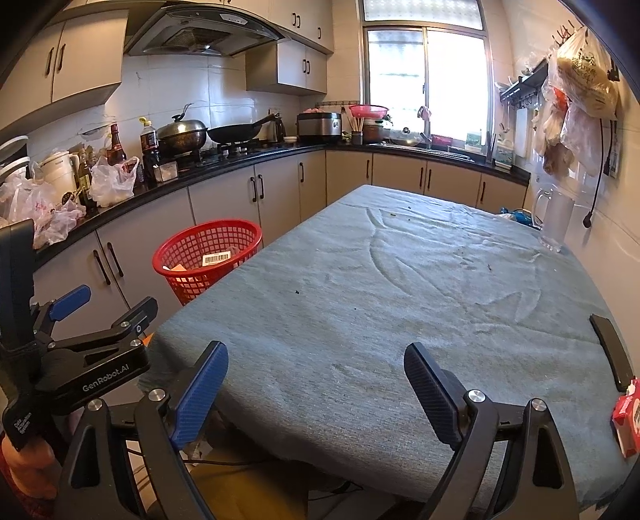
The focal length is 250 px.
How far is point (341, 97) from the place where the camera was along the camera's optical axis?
1.788 meters

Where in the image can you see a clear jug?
[554,222]

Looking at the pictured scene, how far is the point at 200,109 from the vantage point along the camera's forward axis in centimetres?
116.1

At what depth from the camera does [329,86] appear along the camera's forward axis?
176.0cm

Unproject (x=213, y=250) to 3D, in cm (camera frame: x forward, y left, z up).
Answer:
(50.7, 22.5, 5.7)

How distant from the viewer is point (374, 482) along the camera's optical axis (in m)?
0.126

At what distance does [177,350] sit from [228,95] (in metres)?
1.786

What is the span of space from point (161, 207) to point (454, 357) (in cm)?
91.2

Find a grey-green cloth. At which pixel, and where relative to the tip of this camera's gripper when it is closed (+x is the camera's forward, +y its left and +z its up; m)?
(400,288), offset (0.167, -0.106, 0.021)

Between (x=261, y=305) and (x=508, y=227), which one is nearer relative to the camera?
(x=261, y=305)

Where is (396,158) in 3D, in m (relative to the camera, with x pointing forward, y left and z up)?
(1.417, -0.532, 0.771)

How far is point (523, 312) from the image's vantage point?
0.245 metres

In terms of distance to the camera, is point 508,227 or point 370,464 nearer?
point 370,464

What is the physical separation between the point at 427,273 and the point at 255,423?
29.0cm

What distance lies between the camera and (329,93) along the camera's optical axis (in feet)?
5.924

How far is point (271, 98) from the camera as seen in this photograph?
1.644 meters

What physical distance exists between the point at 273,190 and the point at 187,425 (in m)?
1.316

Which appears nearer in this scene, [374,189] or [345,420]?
[345,420]

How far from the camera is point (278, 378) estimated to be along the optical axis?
0.624 ft
